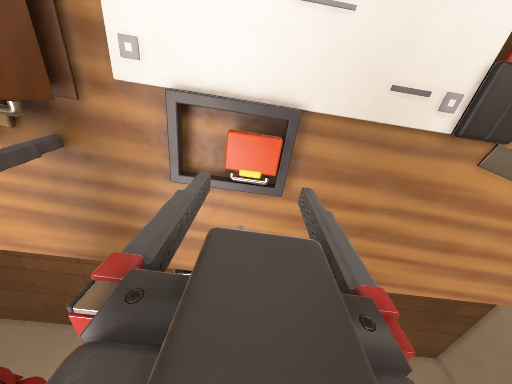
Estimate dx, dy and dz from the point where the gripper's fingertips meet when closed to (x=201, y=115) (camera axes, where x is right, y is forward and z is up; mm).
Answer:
(-73, 81, 100)

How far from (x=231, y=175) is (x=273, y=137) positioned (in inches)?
2.94

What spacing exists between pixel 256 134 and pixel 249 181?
6.3cm

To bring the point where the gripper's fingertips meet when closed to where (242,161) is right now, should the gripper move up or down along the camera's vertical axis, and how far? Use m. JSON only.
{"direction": "up", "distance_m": 0.037}

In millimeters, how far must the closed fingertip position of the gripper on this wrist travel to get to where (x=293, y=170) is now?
131

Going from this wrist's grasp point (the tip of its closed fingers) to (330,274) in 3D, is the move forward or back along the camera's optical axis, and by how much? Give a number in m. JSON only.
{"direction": "back", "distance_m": 0.127}

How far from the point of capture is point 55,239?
0.348 m

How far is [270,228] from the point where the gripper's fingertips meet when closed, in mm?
179

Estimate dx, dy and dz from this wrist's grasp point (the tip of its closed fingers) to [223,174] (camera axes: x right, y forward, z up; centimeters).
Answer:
(-5.0, 11.8, 2.4)

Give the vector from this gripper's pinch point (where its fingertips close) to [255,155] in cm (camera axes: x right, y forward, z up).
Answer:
(0.0, 7.0, 4.4)

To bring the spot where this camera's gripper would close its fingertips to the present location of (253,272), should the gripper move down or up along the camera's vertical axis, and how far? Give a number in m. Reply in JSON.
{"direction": "down", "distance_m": 0.020}

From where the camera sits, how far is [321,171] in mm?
283

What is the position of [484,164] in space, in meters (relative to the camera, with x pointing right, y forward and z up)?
(0.333, 0.272, 0.040)

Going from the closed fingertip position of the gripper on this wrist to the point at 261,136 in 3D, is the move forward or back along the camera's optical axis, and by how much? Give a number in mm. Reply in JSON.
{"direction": "forward", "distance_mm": 61}

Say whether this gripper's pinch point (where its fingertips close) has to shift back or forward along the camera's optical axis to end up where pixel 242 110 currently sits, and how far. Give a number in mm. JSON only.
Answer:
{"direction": "forward", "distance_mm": 56}

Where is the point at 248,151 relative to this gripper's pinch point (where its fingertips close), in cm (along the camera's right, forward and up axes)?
(-0.9, 6.8, 4.8)

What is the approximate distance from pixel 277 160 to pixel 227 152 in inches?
2.56

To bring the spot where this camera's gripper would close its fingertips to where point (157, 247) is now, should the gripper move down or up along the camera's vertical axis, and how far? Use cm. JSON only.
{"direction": "down", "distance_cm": 2.7}

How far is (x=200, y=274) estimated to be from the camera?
3.6cm

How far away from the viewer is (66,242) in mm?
351
